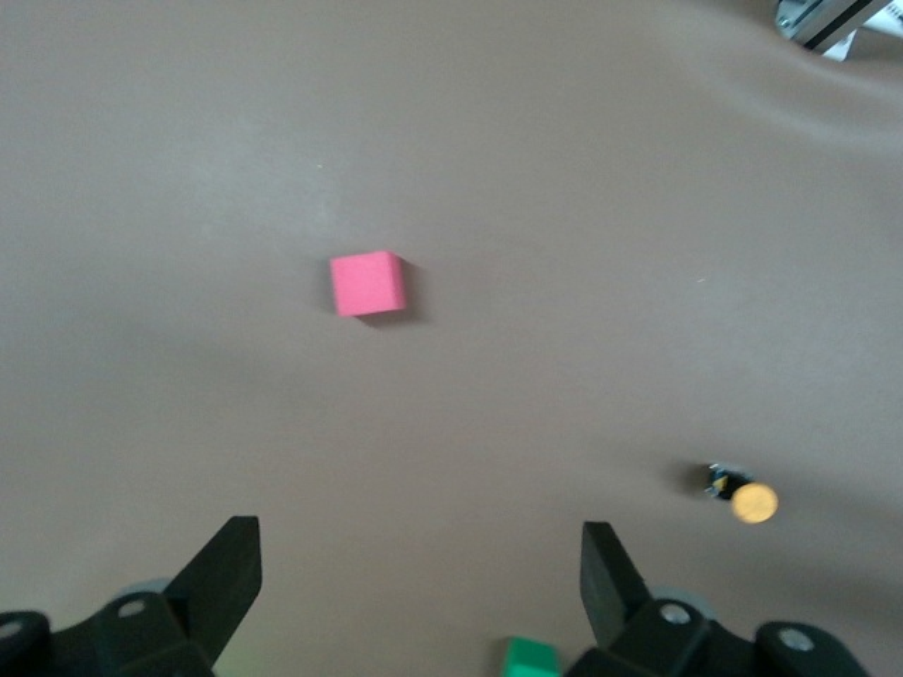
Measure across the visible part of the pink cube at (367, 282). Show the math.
Actual size ≈ 5.8 cm
Endpoints: (364, 254), (372, 312)
Apparent size = √((372 − 364)² + (312 − 254)²) = 59 px
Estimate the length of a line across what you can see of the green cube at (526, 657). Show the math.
Actual size ≈ 5.8 cm
Endpoints: (505, 657), (556, 657)
Apparent size = 556 − 505 = 51 px
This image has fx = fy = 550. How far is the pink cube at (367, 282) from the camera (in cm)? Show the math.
Depth = focal length × actual size / apparent size = 550 × 5.8 / 59 = 54.1 cm
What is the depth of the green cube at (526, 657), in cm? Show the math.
Depth = focal length × actual size / apparent size = 550 × 5.8 / 51 = 62.5 cm
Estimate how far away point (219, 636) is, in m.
0.124
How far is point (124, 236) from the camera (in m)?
0.627
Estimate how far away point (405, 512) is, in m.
0.625
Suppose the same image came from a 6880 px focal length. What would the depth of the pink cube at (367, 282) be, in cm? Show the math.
Depth = focal length × actual size / apparent size = 6880 × 5.8 / 59 = 676.3 cm
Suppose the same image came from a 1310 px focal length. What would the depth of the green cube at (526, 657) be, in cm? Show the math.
Depth = focal length × actual size / apparent size = 1310 × 5.8 / 51 = 149.0 cm
